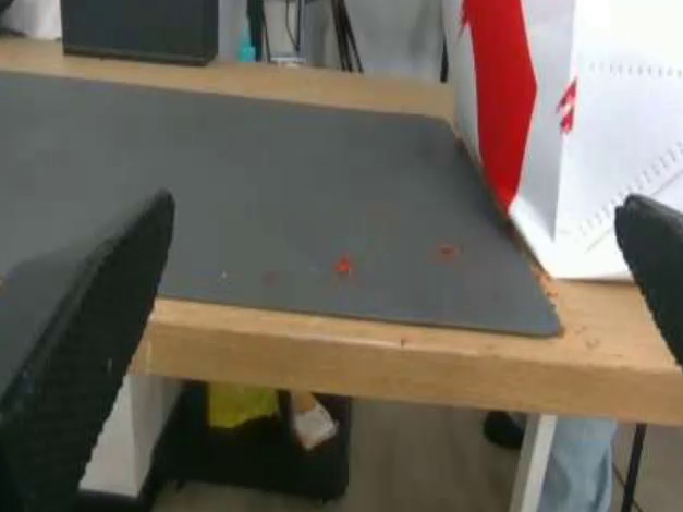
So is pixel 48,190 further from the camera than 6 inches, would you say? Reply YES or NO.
YES
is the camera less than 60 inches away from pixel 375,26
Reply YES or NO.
NO
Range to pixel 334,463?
51 inches
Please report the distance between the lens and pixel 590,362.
9 inches
